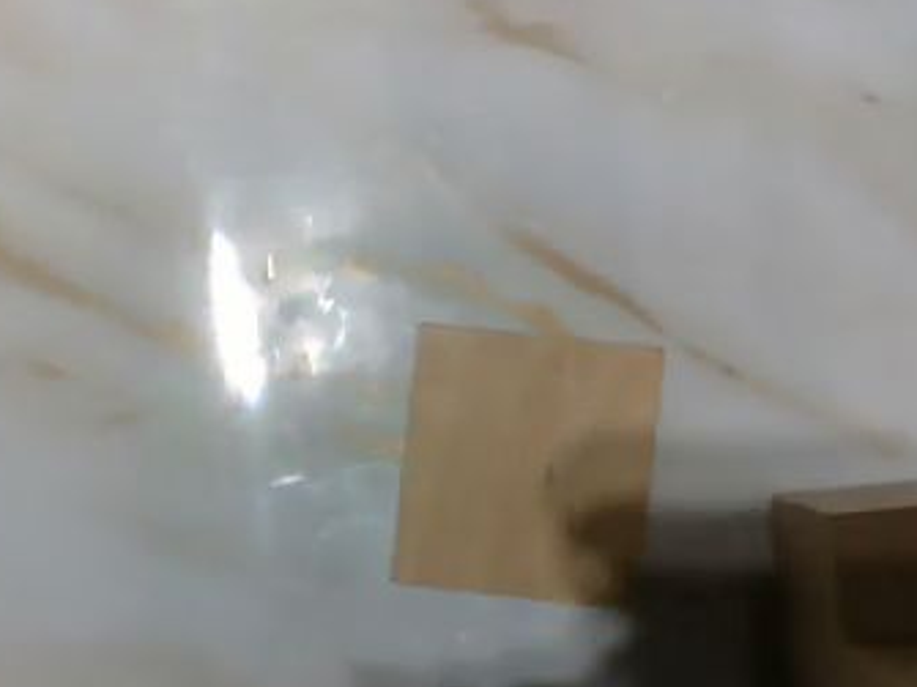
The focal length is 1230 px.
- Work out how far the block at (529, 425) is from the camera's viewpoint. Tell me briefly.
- The depth is 28.3 centimeters.
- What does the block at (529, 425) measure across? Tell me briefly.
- It measures about 5.6 centimeters.
